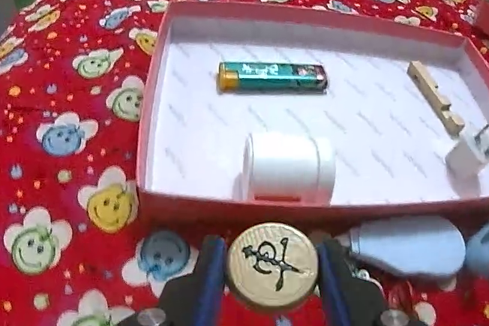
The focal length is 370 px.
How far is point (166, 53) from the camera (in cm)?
25.8
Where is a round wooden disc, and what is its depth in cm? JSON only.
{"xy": [271, 262], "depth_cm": 11.5}
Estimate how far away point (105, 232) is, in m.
0.180
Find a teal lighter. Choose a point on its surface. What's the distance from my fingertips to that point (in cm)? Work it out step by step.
Where the fingertips would meet: pixel (267, 250), depth ≈ 13.1 cm
Teal lighter: pixel (234, 75), depth ≈ 24.8 cm
Forward = object depth - fingertip depth = 24.8 - 13.1 = 11.7 cm
Right of the fingertips ≈ -2.2 cm
Down from the fingertips ≈ -8.9 cm
Straight-line distance = √(forward² + right² + down²) = √(11.7² + (-2.2)² + (-8.9)²) = 14.9 cm
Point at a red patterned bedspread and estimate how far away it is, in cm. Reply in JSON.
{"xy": [44, 243], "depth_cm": 16.8}
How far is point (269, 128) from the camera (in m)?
0.238
